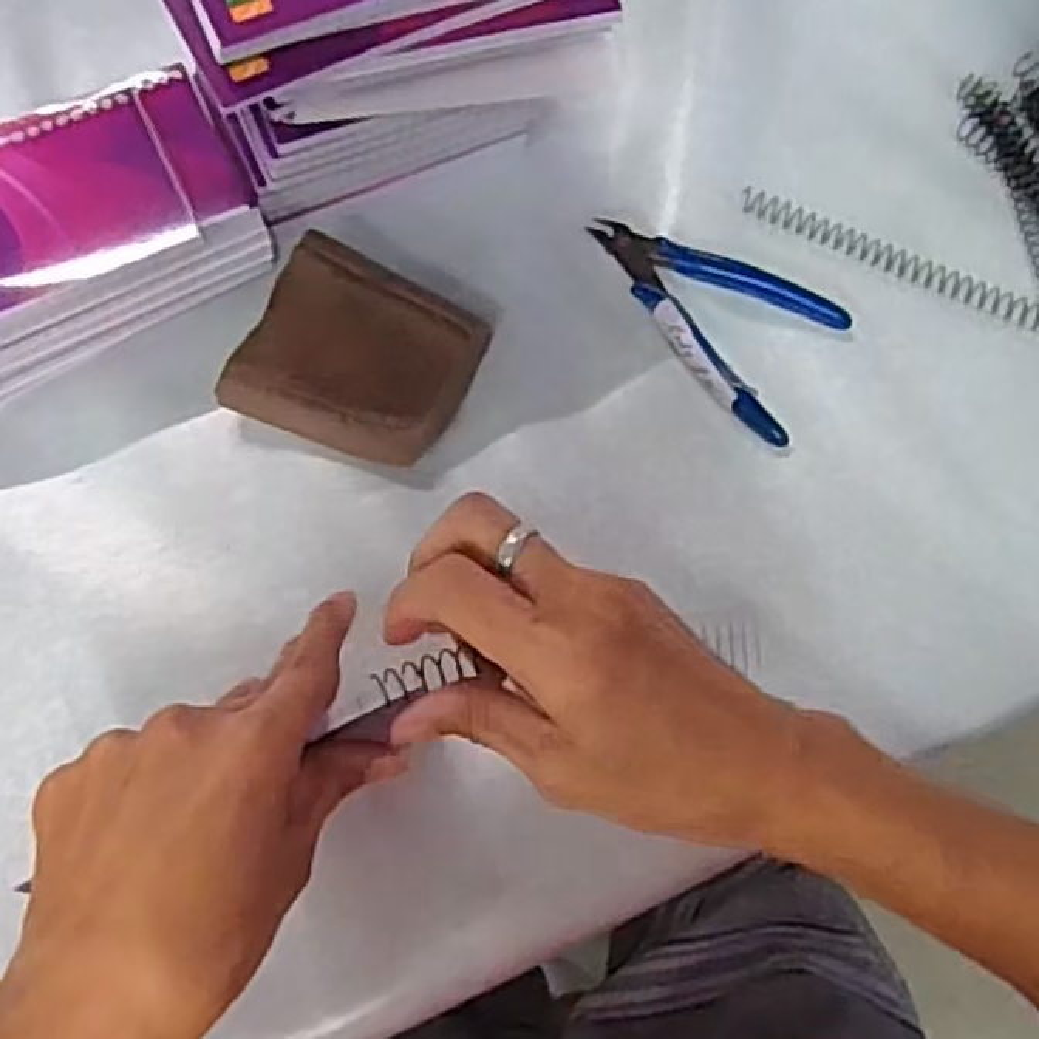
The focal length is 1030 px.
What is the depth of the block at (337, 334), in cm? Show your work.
Opposite edges: (263, 313), (455, 416)
Actual span across the view ≈ 9.2 cm
Span in pixels = √((455 − 263)² + (416 − 313)²) = 218 px
Depth = focal length × actual span / span in pixels = 1030 × 9.2 / 218 = 43.5 cm
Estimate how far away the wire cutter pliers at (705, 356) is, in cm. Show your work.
Opposite edges: (596, 219), (786, 449)
Actual span across the view ≈ 12.9 cm
Span in pixels = √((786 − 596)² + (449 − 219)²) = 298 px
Depth = focal length × actual span / span in pixels = 1030 × 12.9 / 298 = 44.6 cm
